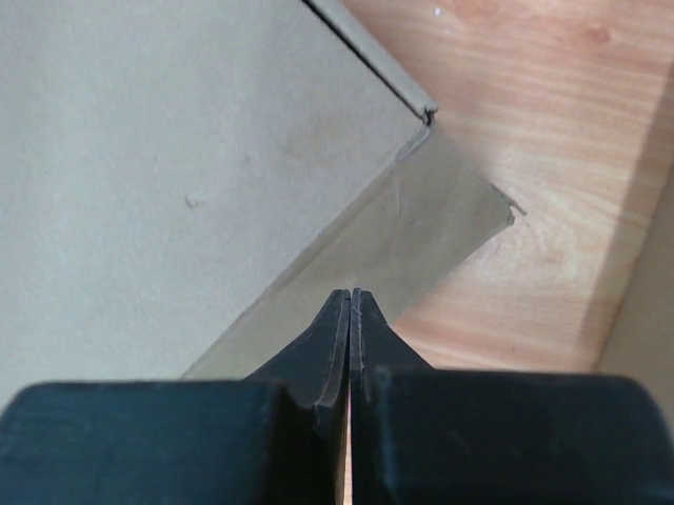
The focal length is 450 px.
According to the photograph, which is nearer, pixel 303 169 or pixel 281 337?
pixel 303 169

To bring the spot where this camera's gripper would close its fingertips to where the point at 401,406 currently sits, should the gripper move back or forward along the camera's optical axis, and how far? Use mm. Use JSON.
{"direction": "back", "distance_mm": 117}

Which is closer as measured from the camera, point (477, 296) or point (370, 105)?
point (370, 105)

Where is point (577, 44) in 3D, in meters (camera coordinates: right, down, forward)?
(0.095, -0.082, 0.174)

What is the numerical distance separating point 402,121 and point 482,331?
10.9 cm

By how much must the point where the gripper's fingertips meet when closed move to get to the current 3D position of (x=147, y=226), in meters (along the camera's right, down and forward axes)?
(-0.061, -0.026, 0.003)

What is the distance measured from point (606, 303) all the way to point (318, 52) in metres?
0.157

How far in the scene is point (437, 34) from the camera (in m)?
0.182

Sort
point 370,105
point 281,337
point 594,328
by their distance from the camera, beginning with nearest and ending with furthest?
1. point 370,105
2. point 281,337
3. point 594,328

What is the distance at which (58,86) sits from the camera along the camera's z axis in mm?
148

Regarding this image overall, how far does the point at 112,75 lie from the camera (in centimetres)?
14.5

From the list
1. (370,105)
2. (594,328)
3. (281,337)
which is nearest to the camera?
(370,105)

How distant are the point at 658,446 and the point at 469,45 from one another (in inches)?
7.16

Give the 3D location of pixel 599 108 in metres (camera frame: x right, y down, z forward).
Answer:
(0.106, -0.058, 0.177)

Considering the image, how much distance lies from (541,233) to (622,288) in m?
0.042

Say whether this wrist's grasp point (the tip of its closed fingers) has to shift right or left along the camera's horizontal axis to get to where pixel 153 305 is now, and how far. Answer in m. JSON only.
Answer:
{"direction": "left", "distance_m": 0.061}

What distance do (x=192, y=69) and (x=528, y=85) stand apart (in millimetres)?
129

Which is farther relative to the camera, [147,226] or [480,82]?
[480,82]

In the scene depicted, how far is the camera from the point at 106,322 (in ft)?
0.511

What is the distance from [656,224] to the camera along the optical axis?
0.585 feet

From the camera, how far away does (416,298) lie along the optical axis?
0.202 meters

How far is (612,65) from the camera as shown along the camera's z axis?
174 millimetres

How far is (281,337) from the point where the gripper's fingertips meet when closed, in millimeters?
34

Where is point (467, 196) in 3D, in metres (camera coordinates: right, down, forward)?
(0.054, -0.023, 0.185)

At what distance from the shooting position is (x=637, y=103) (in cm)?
17.5

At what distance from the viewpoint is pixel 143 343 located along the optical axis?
0.155 meters

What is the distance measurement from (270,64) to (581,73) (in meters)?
0.125
